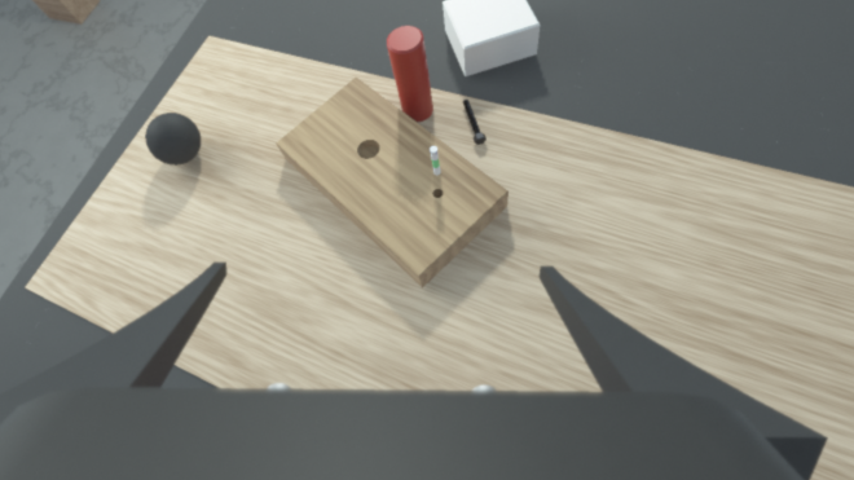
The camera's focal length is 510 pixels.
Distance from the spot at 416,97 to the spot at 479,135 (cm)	5
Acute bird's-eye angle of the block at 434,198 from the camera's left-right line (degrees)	45
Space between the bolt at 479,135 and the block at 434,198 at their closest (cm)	2
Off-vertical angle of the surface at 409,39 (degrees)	90
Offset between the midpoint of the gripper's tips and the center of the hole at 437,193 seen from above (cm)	10
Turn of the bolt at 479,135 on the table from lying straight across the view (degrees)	76
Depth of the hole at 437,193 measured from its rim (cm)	1
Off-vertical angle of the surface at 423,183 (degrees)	90
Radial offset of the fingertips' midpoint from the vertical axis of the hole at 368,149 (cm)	15
